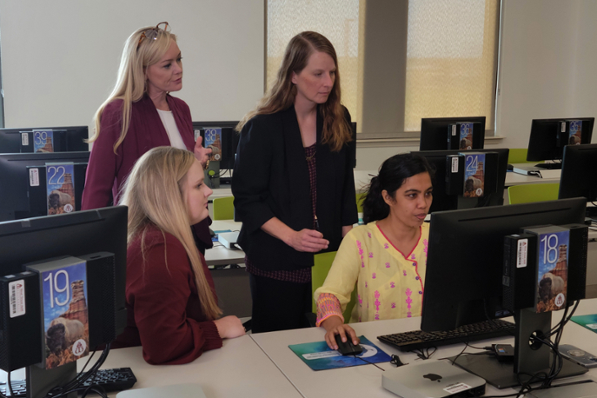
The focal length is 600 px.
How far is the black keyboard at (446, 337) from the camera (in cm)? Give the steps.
Endpoints: (387, 344), (515, 326)
Real span ≈ 35.2 cm
Apparent span = sqrt((515 - 387)^2 + (344 - 326)^2) = 129 px
Distance from the camera = focal length * real span / apparent span = 600 * 35.2 / 129 = 163.7 cm
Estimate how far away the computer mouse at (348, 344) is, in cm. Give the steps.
Endpoints: (336, 334), (358, 354)
Real span ≈ 7.8 cm
Apparent span = sqrt((358 - 336)^2 + (354 - 334)^2) = 30 px
Distance from the camera = focal length * real span / apparent span = 600 * 7.8 / 30 = 156.0 cm
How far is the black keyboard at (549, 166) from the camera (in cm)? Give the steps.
Endpoints: (535, 165), (561, 165)
Real span ≈ 21.4 cm
Apparent span = 561 - 535 = 26 px
Distance from the camera = focal length * real span / apparent span = 600 * 21.4 / 26 = 493.8 cm
